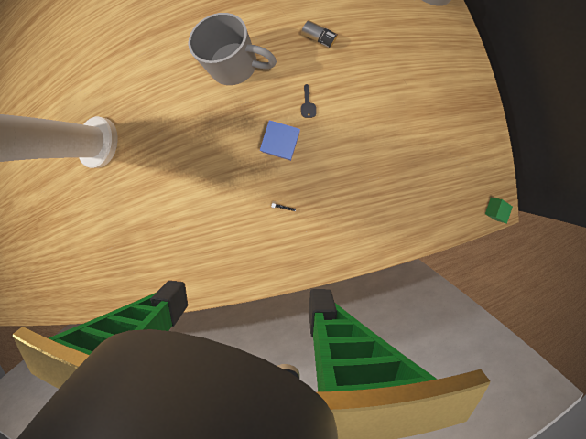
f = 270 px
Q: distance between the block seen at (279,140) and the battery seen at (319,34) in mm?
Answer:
I get 177 millimeters.
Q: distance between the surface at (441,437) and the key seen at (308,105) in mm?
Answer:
I get 586 millimeters.
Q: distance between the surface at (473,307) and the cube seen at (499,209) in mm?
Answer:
I get 393 millimeters.
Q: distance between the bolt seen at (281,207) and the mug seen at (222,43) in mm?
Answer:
I get 270 millimeters.
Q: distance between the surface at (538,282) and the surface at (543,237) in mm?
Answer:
I get 353 millimeters.
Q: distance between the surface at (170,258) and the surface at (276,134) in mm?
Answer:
I get 262 millimeters.
